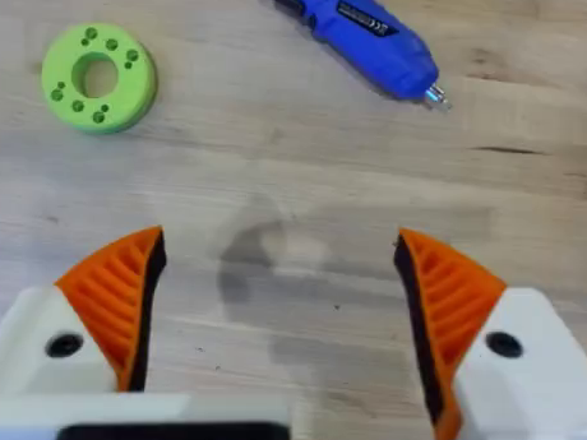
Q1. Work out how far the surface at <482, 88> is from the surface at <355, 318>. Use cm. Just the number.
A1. 21.9

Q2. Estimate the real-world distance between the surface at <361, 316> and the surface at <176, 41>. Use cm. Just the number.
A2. 27.8

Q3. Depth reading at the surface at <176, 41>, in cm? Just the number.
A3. 38.6

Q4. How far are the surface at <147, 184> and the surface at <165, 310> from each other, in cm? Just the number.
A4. 10.6

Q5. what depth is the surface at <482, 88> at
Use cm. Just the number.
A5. 39.5

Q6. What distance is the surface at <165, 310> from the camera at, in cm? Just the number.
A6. 38.4

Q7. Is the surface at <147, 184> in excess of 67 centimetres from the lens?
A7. no

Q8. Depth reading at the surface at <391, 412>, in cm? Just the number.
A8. 39.1

